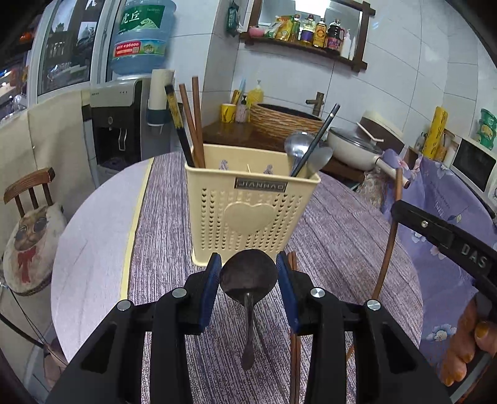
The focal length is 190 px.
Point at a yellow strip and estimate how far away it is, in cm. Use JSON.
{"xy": [125, 281], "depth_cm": 21.0}
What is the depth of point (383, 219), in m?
0.463
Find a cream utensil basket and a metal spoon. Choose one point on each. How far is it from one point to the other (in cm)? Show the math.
Cream utensil basket: pixel (240, 208), depth ≈ 20.2 cm
Metal spoon: pixel (249, 275), depth ≈ 10.7 cm
Offset across the image ≈ 4.0 cm
Depth offset = 20.2 - 10.7 = 9.5 cm
Straight-line distance = √(offset across the image² + depth offset²) = √(4.0² + 9.5²) = 10.3 cm
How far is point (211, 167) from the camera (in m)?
0.236
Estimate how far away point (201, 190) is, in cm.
18.2
